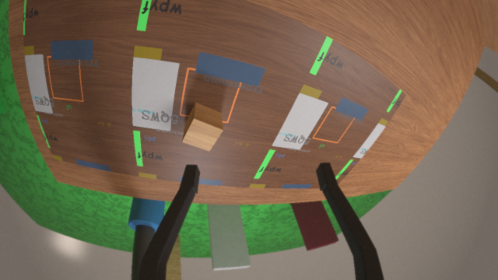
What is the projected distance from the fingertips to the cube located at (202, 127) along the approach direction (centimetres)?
5.9 cm

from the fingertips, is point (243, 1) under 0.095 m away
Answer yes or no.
No

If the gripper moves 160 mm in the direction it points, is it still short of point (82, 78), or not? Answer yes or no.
No

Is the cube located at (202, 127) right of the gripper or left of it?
Left

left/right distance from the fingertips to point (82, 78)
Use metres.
Left by 0.203 m

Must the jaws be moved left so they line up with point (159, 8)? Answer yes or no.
Yes

